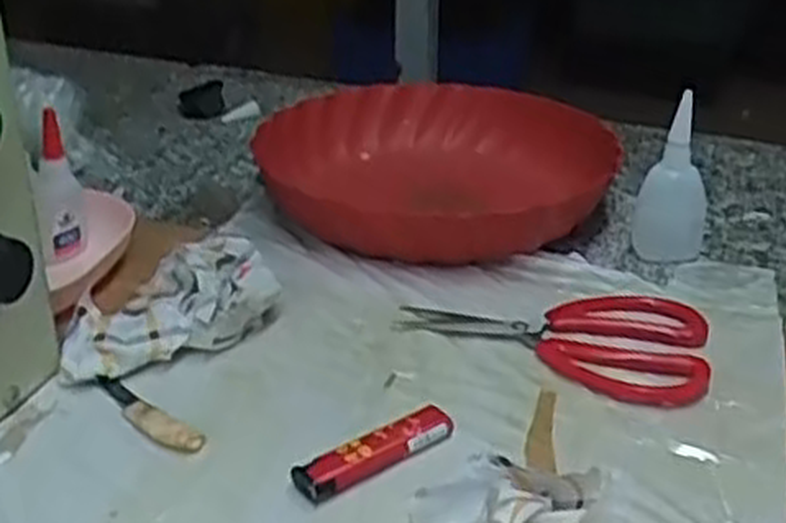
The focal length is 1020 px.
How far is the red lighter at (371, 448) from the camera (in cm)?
44.9
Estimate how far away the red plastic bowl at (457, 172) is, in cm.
72.8
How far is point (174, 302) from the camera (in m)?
0.525
